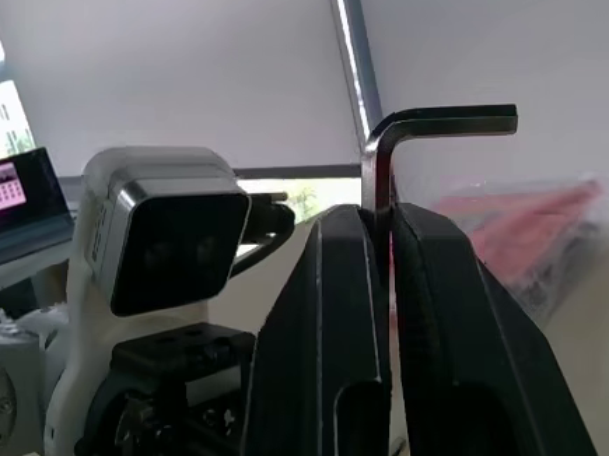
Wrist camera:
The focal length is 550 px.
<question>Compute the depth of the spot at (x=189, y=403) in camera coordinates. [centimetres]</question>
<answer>15.6</answer>
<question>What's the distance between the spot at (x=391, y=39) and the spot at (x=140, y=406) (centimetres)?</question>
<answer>82.8</answer>
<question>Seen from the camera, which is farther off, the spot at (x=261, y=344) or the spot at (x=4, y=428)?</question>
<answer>spot at (x=4, y=428)</answer>
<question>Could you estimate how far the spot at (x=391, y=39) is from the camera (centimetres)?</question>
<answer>88.0</answer>
